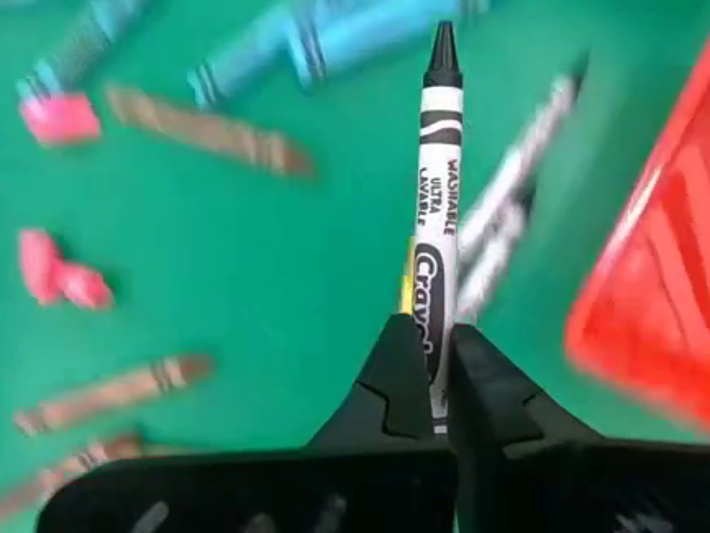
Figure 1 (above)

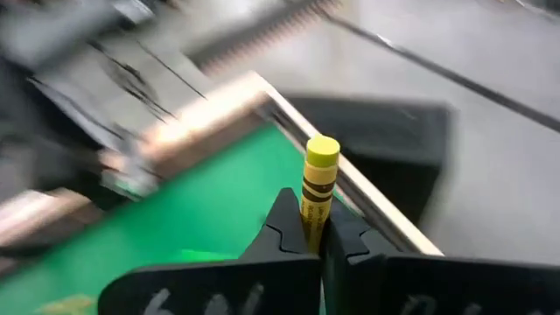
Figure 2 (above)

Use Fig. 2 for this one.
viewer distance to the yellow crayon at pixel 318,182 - 77 millimetres
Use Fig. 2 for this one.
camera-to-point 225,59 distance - 2466 millimetres
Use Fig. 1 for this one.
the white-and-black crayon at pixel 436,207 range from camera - 107 millimetres
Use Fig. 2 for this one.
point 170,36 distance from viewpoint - 2983 millimetres
